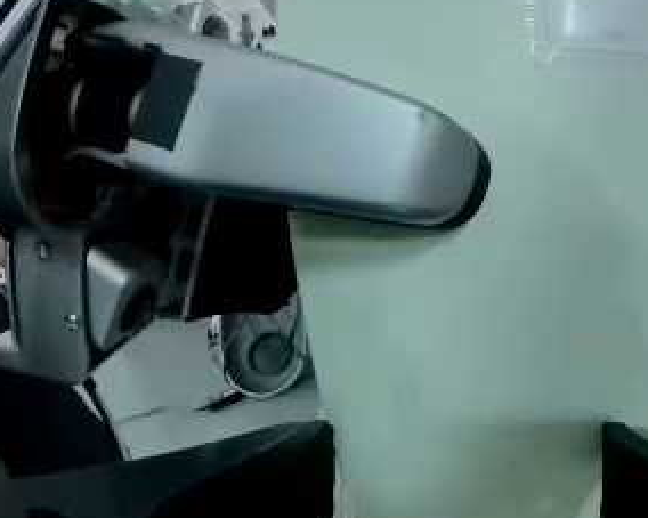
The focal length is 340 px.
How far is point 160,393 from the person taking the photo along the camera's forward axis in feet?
4.274

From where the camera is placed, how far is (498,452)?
71mm

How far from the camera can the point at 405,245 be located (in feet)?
0.256

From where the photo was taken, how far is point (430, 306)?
77mm

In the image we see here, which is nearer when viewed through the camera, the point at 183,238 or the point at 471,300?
the point at 471,300

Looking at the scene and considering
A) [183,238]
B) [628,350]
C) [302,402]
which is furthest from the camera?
[302,402]

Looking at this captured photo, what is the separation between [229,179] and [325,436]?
0.064 m

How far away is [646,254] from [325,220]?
0.078 metres

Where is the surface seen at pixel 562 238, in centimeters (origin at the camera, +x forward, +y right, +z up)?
(6.5, 5.3, 0.5)

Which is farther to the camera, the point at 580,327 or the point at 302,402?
the point at 302,402

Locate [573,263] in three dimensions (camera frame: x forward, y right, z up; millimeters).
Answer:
(64, 56, -1)

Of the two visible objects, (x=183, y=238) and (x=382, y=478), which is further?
(x=183, y=238)

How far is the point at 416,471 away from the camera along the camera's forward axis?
0.079 metres

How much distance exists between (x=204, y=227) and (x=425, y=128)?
10.0cm

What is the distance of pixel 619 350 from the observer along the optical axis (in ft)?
0.198

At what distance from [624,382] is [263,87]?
4.14 inches

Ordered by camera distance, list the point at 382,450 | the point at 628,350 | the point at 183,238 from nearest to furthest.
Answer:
1. the point at 628,350
2. the point at 382,450
3. the point at 183,238

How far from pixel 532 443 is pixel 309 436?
5.5 centimetres

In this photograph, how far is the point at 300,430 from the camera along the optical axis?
84 mm

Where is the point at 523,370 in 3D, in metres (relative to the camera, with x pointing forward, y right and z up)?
(0.069, 0.045, -0.027)

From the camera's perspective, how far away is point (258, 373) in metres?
1.250

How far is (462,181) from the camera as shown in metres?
0.065

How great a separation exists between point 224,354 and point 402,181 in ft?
4.644
